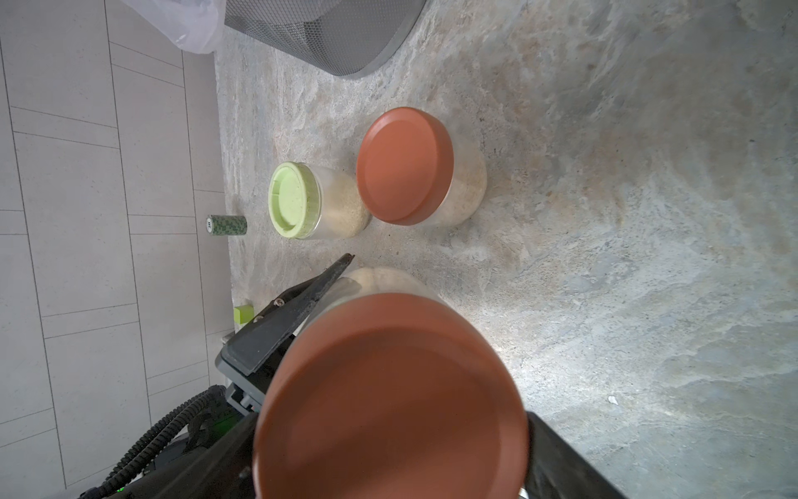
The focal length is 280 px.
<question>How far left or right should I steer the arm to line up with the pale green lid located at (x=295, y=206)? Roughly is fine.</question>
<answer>left by 11 cm</answer>
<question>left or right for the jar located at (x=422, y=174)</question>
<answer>right</answer>
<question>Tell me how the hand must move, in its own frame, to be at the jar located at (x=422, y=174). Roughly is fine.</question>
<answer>right by 2 cm, up by 5 cm, forward by 15 cm</answer>
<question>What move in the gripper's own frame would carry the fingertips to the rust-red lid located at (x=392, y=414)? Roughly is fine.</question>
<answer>right by 0 cm, up by 2 cm, back by 1 cm</answer>
